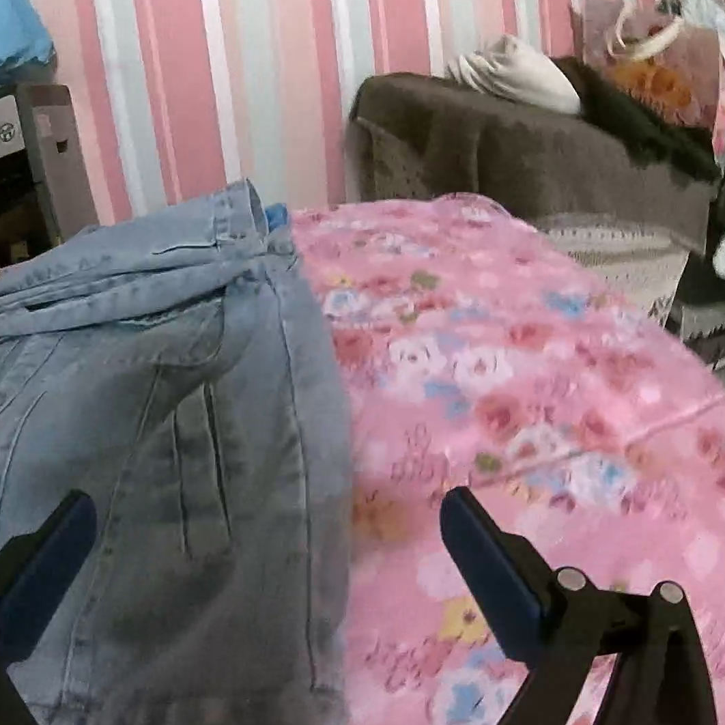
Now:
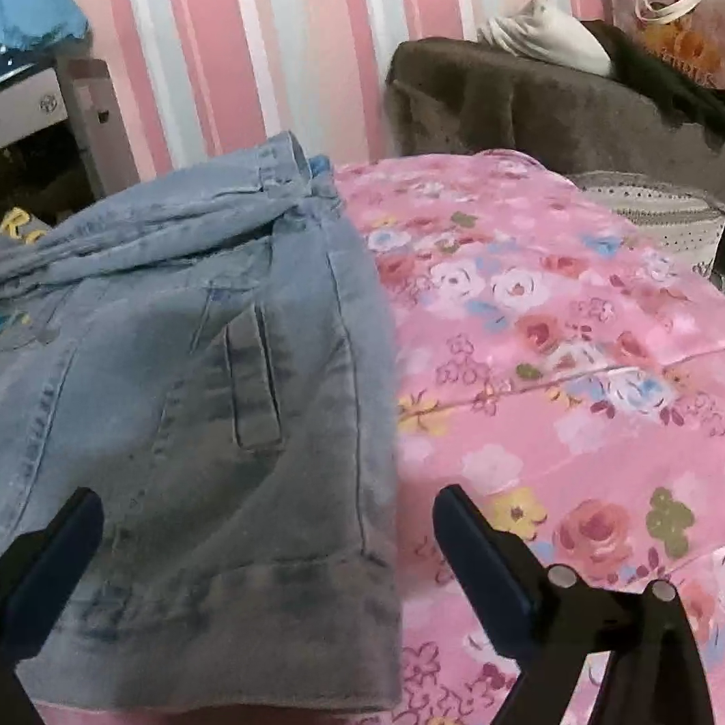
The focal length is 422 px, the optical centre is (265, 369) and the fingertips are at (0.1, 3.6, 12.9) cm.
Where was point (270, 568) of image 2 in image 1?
[224, 701]
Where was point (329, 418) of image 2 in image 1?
[280, 537]
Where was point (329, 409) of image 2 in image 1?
[280, 526]
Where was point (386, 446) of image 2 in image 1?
[338, 566]
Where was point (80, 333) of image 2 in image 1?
[28, 402]
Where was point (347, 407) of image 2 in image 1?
[298, 525]
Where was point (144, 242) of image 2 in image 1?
[93, 301]
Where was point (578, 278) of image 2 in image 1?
[542, 352]
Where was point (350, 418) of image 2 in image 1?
[301, 539]
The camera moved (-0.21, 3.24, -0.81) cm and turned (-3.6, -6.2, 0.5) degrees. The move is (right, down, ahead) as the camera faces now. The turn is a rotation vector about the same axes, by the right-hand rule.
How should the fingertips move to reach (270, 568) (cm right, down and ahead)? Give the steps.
Match in image 1: (224, 701)
Lens distortion: too large to triangulate
Depth ~ 11.0 cm
Right of the camera ~ 0.1 cm
Down from the camera ~ 5.7 cm
From the fingertips = (right, down, depth) - fingertips = (0.1, 5.7, 11.0) - (0.1, 3.6, 12.9) = (0.0, 2.1, -1.9) cm
Between the fingers? maybe
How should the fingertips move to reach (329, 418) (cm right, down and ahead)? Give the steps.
Match in image 1: (280, 537)
Lens distortion: too large to triangulate
Depth ~ 15.3 cm
Right of the camera = (x - centre x) * depth / focal length = (329 - 265) * 15.3 / 422 = 2.3 cm
Down from the camera = (y - centre y) * depth / focal length = (418 - 369) * 15.3 / 422 = 1.8 cm
From the fingertips = (right, down, depth) - fingertips = (2.3, 1.8, 15.3) - (0.1, 3.6, 12.9) = (2.2, -1.8, 2.4) cm
Between the fingers? no
